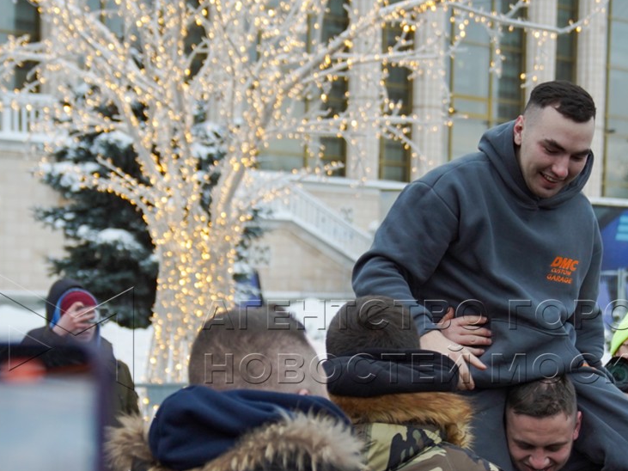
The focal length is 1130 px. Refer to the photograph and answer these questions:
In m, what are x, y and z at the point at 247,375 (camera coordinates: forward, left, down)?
(2.24, 0.13, 0.28)

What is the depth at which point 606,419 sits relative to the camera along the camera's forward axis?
370 centimetres

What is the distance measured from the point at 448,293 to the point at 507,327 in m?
0.24

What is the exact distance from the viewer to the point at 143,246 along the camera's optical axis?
1958cm

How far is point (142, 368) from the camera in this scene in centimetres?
1429

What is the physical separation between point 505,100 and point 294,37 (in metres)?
29.6

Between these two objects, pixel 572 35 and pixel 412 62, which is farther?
pixel 572 35

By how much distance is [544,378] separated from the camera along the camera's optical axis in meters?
3.55

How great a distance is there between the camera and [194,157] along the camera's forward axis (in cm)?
1173

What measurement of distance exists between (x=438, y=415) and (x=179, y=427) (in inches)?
39.2

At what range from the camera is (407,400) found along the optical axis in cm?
279

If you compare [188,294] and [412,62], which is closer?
[188,294]

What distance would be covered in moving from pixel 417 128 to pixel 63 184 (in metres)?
18.7

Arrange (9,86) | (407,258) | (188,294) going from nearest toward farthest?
(407,258)
(188,294)
(9,86)

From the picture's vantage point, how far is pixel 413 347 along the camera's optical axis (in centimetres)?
291

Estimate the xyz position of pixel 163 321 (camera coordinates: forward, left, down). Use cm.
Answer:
(1167, 153, 89)

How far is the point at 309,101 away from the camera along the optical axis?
91.3 ft

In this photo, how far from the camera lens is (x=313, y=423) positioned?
196cm

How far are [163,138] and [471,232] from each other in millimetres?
8201

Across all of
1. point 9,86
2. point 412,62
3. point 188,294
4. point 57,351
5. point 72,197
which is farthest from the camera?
point 9,86

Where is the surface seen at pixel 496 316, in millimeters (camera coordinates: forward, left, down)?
(3622, -592, 262)

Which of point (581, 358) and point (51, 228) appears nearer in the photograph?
point (581, 358)

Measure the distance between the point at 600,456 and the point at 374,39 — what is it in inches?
524
